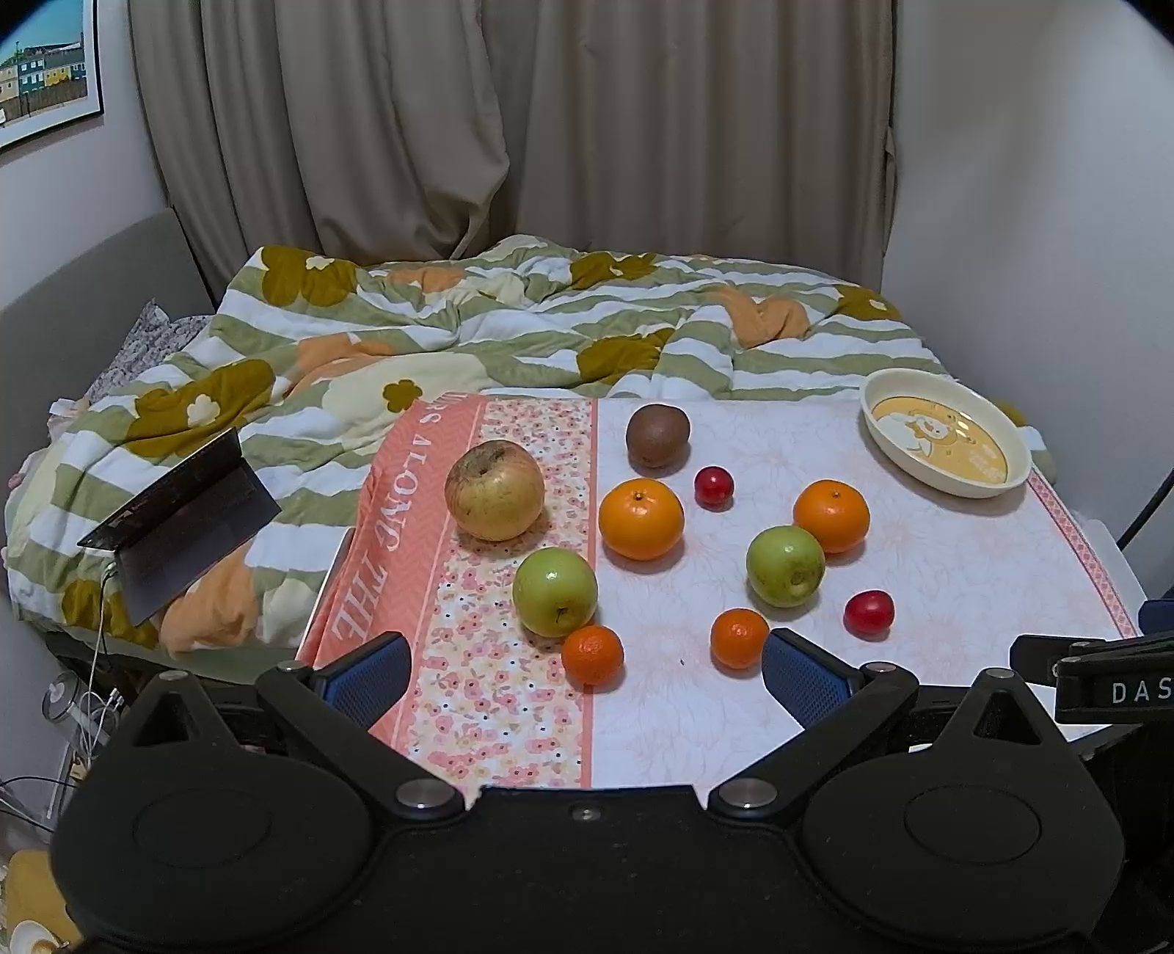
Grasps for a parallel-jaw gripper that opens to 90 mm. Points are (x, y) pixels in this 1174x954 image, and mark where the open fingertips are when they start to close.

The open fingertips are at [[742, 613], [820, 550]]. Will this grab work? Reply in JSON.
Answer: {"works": true}

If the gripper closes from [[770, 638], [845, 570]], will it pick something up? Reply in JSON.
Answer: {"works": false, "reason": "slips"}

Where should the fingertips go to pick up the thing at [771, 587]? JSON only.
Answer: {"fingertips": [[729, 558], [832, 596]]}

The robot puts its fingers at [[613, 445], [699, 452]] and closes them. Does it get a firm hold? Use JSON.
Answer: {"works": true}

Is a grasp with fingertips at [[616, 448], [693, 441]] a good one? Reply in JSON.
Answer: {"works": true}

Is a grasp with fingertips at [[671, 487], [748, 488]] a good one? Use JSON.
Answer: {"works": true}

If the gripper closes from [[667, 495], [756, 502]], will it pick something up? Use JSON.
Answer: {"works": true}

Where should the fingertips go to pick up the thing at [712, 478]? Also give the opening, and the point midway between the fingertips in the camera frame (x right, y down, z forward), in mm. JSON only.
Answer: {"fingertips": [[667, 493], [754, 492]], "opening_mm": 71, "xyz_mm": [98, -15, 427]}

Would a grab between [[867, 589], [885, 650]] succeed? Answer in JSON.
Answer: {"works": true}

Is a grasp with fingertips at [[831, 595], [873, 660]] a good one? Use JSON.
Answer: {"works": false, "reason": "slips"}

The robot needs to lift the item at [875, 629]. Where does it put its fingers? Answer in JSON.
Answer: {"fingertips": [[843, 589], [891, 649]]}

